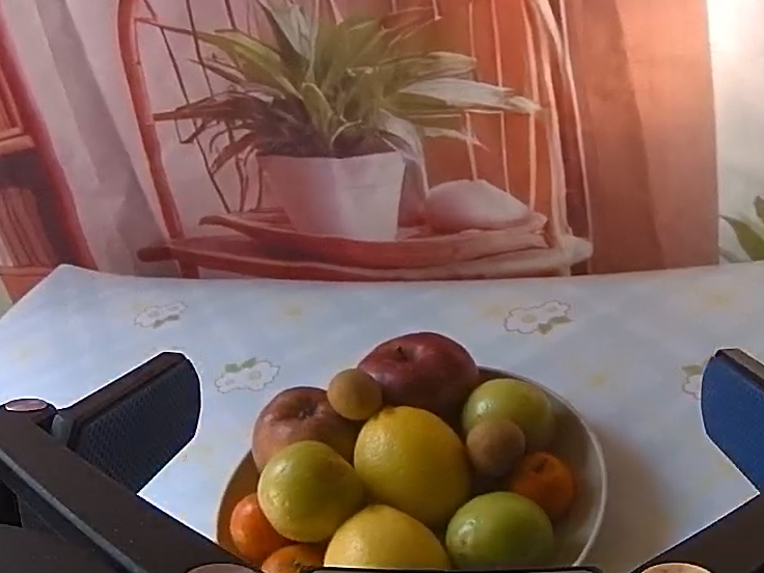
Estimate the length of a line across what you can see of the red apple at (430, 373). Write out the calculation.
Physical size ≈ 6.0 cm
Edges: (364, 357), (474, 385)
Apparent size = √((474 − 364)² + (385 − 357)²) = 114 px
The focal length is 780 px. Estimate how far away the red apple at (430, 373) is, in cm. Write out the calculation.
Distance from the camera = focal length × physical size ÷ apparent size = 780 × 6.0 ÷ 114 = 41.1 cm
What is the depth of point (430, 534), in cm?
30.3
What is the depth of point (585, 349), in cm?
47.3
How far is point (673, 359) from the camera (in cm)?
44.5
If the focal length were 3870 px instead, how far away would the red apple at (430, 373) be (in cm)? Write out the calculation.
Distance from the camera = focal length × physical size ÷ apparent size = 3870 × 6.0 ÷ 114 = 203.7 cm
